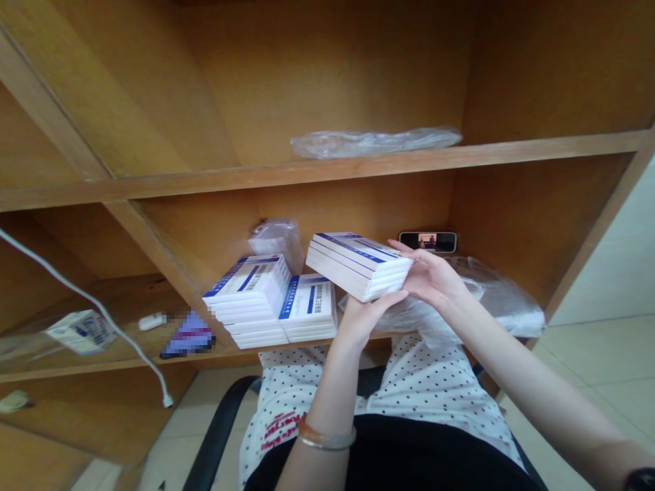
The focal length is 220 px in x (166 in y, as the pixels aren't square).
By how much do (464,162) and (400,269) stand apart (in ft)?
0.566

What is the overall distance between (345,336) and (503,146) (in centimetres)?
31.0

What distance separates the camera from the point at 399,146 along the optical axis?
27.7cm

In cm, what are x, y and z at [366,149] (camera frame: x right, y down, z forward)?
(5.3, -17.1, 29.8)

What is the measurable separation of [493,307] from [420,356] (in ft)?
0.669

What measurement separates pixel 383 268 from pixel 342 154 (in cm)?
21.3

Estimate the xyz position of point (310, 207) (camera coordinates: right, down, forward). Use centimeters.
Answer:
(-4.4, -13.4, 60.6)

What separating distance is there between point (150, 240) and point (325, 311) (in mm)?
245

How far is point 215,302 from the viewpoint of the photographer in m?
0.306

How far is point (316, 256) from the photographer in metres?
0.346

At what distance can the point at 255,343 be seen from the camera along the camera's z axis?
0.361 m

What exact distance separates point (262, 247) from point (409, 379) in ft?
1.480

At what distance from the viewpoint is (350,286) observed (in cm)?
29.2

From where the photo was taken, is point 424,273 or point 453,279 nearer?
point 453,279

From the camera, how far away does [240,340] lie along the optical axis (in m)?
0.358

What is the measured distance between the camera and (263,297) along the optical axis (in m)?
0.306

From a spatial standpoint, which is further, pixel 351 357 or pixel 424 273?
pixel 424 273

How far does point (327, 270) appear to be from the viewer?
329 millimetres

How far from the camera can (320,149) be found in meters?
0.295

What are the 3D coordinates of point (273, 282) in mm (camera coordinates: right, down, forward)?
(-82, 75, 348)

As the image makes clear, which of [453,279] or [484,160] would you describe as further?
[453,279]
